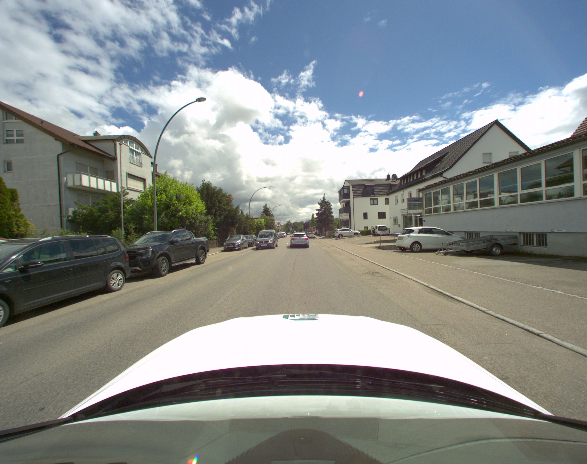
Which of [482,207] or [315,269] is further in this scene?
[482,207]

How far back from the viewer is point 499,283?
5.49 metres

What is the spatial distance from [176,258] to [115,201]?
13.9m

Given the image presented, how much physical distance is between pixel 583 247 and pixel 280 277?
11660 mm

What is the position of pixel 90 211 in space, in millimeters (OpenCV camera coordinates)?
(-16424, -1536, 17436)

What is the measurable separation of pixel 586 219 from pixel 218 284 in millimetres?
13545

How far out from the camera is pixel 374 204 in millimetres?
44167

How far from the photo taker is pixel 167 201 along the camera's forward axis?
18.0 metres

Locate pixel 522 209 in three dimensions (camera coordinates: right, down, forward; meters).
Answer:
(10.88, -1.00, 10.65)

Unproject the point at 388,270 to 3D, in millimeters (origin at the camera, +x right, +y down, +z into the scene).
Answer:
(3449, 1491, 8308)

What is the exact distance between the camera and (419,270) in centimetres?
764

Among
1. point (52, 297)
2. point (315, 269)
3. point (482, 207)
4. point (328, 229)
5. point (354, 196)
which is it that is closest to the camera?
point (52, 297)

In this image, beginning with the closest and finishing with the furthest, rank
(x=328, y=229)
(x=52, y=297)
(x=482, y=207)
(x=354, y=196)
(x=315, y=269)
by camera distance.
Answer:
(x=52, y=297) → (x=315, y=269) → (x=482, y=207) → (x=354, y=196) → (x=328, y=229)

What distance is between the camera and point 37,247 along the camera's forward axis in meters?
4.63

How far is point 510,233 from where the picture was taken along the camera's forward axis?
11.3 m

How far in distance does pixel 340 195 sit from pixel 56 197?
43645 millimetres

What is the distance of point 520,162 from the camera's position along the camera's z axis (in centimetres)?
1060

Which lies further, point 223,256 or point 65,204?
point 65,204

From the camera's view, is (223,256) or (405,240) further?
(223,256)

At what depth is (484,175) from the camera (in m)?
12.7

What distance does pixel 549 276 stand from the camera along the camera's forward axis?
575cm

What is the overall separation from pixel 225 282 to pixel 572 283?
8.78 meters

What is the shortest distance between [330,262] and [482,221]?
9797 mm
